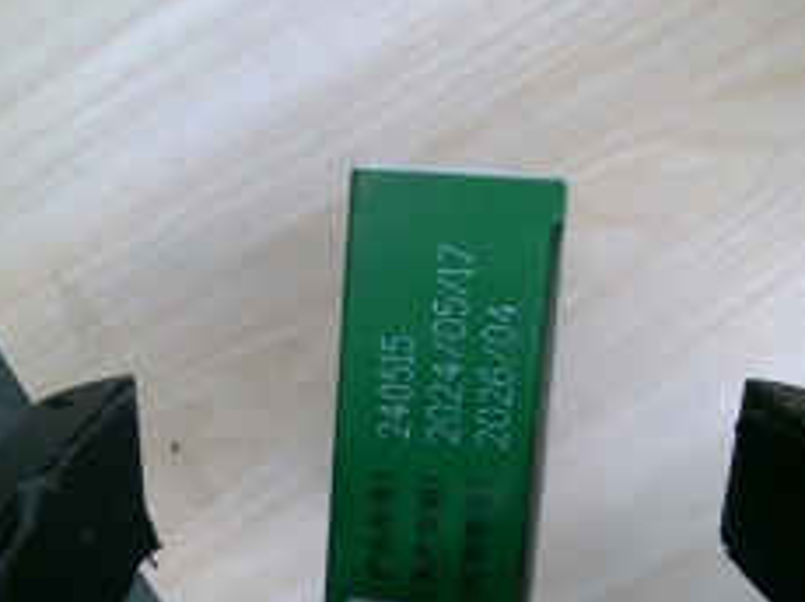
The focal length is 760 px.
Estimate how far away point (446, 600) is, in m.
0.105
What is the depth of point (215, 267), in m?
0.242
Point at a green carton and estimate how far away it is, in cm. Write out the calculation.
Position in the image: (453, 232)
Edge pixels: (335, 482), (537, 496)
Size in the image = √((537 − 335)² + (496 − 482)²) = 202 px
True size ≈ 2.7 cm
Depth = focal length × true size / size in the image = 760 × 2.7 / 202 = 10.2 cm
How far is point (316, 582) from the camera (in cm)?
25.3
